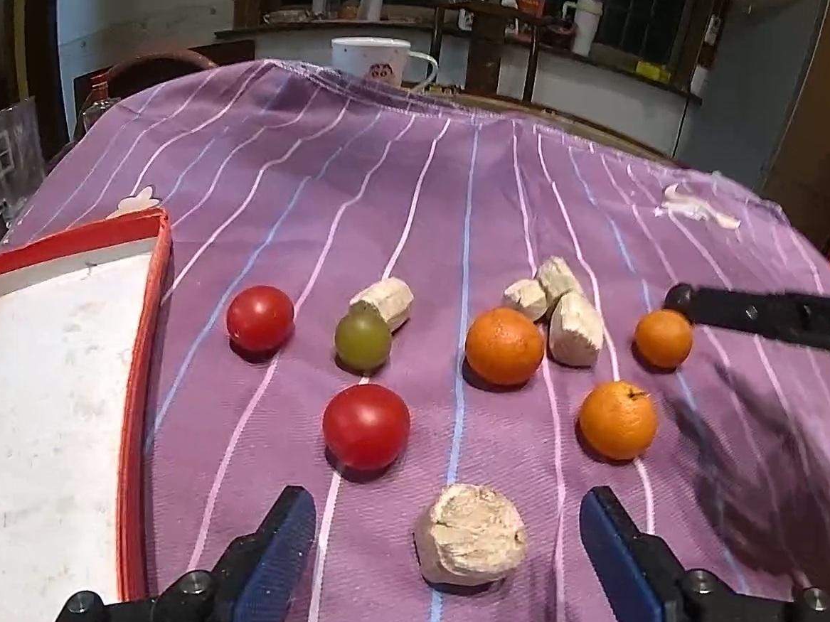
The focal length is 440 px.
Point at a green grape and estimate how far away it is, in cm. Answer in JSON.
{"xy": [363, 342], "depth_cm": 18.4}
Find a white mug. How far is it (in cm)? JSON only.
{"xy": [380, 61], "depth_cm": 42.4}
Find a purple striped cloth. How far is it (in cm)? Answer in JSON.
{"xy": [451, 196], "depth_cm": 32.9}
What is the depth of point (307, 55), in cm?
118.6
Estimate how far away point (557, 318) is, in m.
0.214
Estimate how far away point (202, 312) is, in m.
0.204
